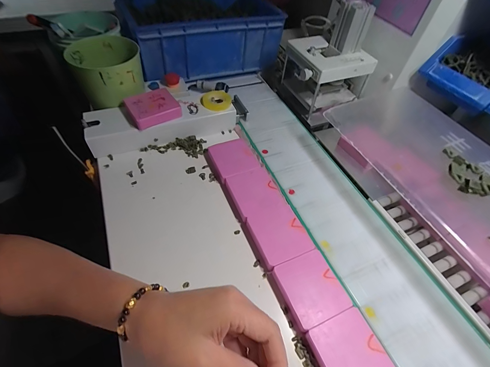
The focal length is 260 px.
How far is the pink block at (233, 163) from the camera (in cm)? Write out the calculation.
Opposite edges: (211, 167), (250, 149)
Real span ≈ 7.3 cm
Span in pixels = sqrt((250 - 211)^2 + (167 - 149)^2) = 43 px
Depth = focal length * real span / span in pixels = 260 * 7.3 / 43 = 44.1 cm
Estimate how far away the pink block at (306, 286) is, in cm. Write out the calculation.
Opposite edges: (293, 258), (326, 320)
Real span ≈ 8.6 cm
Span in pixels = sqrt((326 - 293)^2 + (320 - 258)^2) = 70 px
Depth = focal length * real span / span in pixels = 260 * 8.6 / 70 = 31.9 cm
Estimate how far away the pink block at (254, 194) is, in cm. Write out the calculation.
Opposite edges: (232, 203), (273, 181)
Real span ≈ 7.1 cm
Span in pixels = sqrt((273 - 232)^2 + (203 - 181)^2) = 47 px
Depth = focal length * real span / span in pixels = 260 * 7.1 / 47 = 39.3 cm
